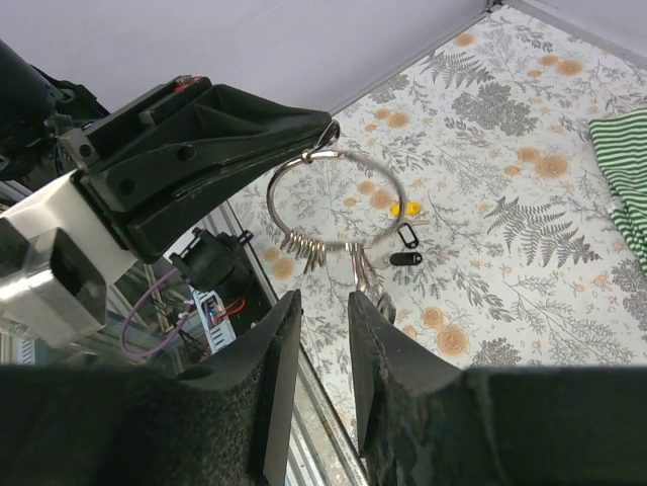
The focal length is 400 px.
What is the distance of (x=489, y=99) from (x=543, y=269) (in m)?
0.34

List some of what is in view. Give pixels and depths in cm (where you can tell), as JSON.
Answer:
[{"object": "black tag", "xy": [407, 259], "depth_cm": 59.5}, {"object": "yellow tag", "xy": [412, 208], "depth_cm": 63.7}, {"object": "ring", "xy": [273, 197]}]

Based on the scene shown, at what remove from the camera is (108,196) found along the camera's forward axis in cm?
18.6

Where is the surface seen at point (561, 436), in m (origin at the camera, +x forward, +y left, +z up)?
(0.031, -0.019, -0.015)

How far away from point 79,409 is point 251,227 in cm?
71.3

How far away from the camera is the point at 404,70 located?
31.81 inches

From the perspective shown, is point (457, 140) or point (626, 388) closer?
point (626, 388)

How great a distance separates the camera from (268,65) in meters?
0.74

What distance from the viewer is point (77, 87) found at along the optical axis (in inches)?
11.22

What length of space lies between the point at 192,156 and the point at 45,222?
0.07 meters

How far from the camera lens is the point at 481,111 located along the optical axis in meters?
0.69

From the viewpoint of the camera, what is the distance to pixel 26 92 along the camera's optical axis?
220 mm

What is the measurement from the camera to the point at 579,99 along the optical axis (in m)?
0.64

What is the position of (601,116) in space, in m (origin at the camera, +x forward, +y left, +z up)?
(0.615, -0.431, 0.205)

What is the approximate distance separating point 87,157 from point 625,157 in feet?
2.16

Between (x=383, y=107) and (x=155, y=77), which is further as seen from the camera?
(x=383, y=107)

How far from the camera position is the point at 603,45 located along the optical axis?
682 millimetres

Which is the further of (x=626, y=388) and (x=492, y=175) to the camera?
(x=492, y=175)
